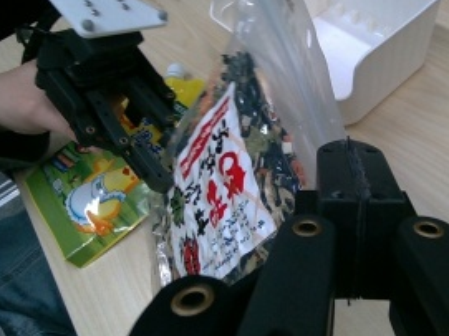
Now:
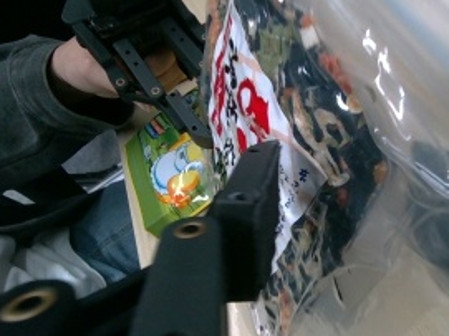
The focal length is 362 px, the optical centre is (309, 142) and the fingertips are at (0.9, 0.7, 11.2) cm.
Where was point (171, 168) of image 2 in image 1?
[88, 199]
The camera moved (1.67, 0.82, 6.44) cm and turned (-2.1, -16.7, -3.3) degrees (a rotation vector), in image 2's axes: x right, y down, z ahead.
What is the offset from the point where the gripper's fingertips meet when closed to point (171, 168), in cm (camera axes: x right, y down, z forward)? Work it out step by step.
Match in image 1: (88, 199)
Lens distortion: small
With the camera's turn undone = (88, 199) rotated by (2.1, 16.7, 3.3) degrees = (212, 171)
Shift in x = 212 - 171 = 41 px
Pixels from centre = 212 - 309 = -97 px
Depth = (focal length * move right - pixels from centre * move ahead) / shift = (362 * 1.67 - (-97) * 6.44) / 41 = (604.54 - (-624.68)) / 41 = 1229.22 / 41 = 30.0 cm
Right of the camera = (x - centre x) * depth / focal length = (171 - 309) * 30.0 / 362 = -11.4 cm
Down from the camera = (y - centre y) * depth / focal length = (168 - 142) * 30.0 / 362 = 2.2 cm
Offset = (right, down, depth) - fingertips = (-11.4, 2.2, 30.0) - (0.9, 0.7, 11.2) = (-12.3, 1.5, 18.8) cm
Between the fingers? no
